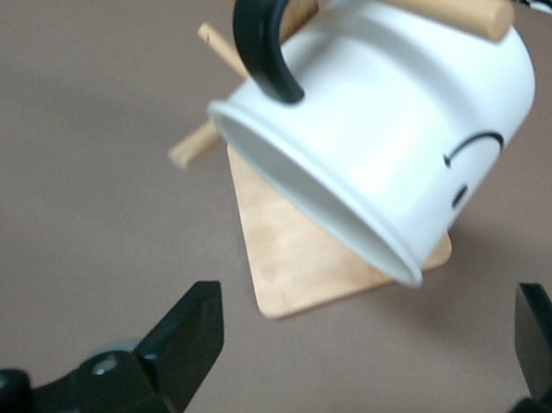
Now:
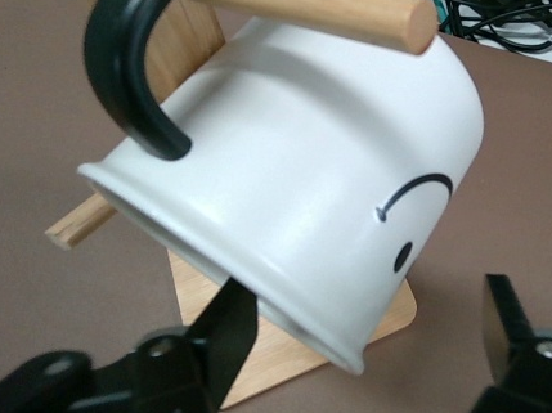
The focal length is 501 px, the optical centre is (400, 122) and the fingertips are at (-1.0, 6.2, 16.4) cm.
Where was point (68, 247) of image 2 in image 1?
[185, 167]
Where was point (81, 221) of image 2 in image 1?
[194, 147]
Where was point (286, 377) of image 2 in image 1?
[333, 296]
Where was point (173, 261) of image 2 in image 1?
[239, 188]
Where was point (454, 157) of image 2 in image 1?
[508, 119]
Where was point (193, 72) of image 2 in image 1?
[295, 32]
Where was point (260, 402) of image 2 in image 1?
[309, 315]
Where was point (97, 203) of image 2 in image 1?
[208, 133]
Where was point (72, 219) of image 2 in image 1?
[187, 144]
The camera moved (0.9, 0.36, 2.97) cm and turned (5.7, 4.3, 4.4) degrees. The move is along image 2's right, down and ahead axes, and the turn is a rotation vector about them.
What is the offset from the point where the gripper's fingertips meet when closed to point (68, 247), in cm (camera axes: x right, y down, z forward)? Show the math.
Same point in image 1: (185, 167)
Lens distortion: small
With the camera's turn undone = (185, 167) rotated by (-5.7, -4.3, -4.4) degrees = (141, 239)
Parallax in x = 141 − 68 = 73 px
Pixels from centre = 141 − 400 = -259 px
Depth = (focal length × move right − pixels from centre × move ahead) / parallax = (501 × 0.9 − (-259) × 2.97) / 73 = (450.9 − (-769.23)) / 73 = 1220.13 / 73 = 16.7 cm
Right of the camera = (x − centre x) × depth / focal length = (68 − 400) × 16.7 / 501 = -11.1 cm
Down from the camera = (y − centre y) × depth / focal length = (247 − 122) × 16.7 / 501 = 4.2 cm
Offset = (right, down, depth) − fingertips = (-11.1, 4.2, 16.7) − (-1.0, 6.2, 16.4) = (-10.1, -2.0, 0.3) cm
Is that point where the fingertips would close? no
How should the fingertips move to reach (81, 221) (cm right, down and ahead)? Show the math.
Same point in image 1: (194, 147)
Lens distortion: small
With the camera's turn undone = (194, 147) rotated by (-5.7, -4.3, -4.4) degrees = (150, 217)
Parallax in x = 150 − 81 = 69 px
Pixels from centre = 150 − 400 = -250 px
Depth = (focal length × move right − pixels from centre × move ahead) / parallax = (501 × 0.9 − (-250) × 2.97) / 69 = (450.9 − (-742.5)) / 69 = 1193.4 / 69 = 17.3 cm
Right of the camera ≈ -11.2 cm
Down from the camera ≈ 3.5 cm
Offset = (right, down, depth) − fingertips = (-11.2, 3.5, 17.3) − (-1.0, 6.2, 16.4) = (-10.2, -2.7, 0.9) cm
Is that point where the fingertips would close? no
